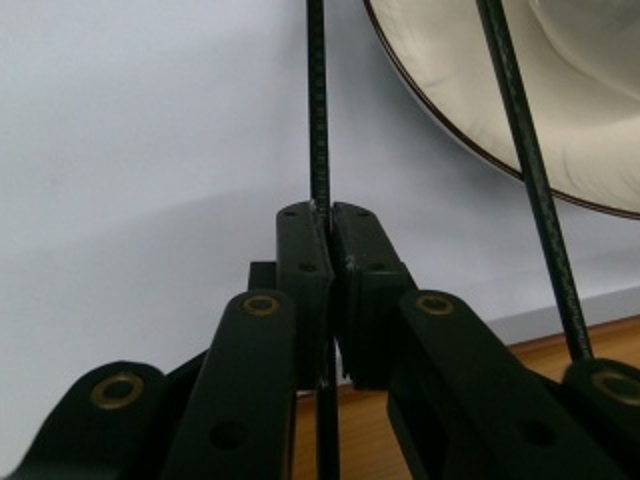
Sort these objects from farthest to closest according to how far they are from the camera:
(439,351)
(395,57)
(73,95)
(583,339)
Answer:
1. (73,95)
2. (395,57)
3. (583,339)
4. (439,351)

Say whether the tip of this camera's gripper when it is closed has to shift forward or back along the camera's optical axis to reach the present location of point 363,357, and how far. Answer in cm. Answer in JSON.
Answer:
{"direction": "back", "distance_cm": 2.8}

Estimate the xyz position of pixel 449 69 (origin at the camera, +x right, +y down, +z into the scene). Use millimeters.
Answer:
(43, -57, 148)

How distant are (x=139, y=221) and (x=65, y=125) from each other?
43 millimetres

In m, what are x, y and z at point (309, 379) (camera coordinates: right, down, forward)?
(-0.002, 0.026, 0.083)

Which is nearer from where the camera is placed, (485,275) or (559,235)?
(559,235)

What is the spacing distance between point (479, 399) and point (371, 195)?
0.099 m

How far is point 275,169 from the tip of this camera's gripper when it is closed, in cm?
4.7

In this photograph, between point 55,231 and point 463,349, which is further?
point 55,231

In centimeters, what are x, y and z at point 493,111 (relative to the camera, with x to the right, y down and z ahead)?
(5.7, -4.3, 14.8)

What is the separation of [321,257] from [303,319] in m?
0.013

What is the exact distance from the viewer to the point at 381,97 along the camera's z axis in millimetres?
154

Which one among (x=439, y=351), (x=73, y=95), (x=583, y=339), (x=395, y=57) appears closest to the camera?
(x=439, y=351)

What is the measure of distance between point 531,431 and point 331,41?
141 millimetres

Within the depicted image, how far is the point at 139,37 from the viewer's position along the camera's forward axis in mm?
150

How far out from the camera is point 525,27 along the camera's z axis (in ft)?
0.490

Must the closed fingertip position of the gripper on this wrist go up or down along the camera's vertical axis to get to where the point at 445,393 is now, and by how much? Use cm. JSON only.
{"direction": "down", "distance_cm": 1.8}

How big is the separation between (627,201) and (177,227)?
0.451 feet

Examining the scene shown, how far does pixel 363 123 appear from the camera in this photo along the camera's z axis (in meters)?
0.152

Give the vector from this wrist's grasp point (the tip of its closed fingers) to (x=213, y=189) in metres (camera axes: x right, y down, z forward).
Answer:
(-0.039, -0.019, 0.032)

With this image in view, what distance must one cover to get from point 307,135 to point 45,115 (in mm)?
90

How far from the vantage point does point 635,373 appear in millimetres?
64

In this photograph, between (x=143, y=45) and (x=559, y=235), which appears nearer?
(x=559, y=235)

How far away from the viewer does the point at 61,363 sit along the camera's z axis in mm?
131

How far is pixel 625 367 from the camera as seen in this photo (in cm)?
6.5

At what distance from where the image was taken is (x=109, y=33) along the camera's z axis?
149 millimetres

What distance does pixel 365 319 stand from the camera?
8.2 centimetres
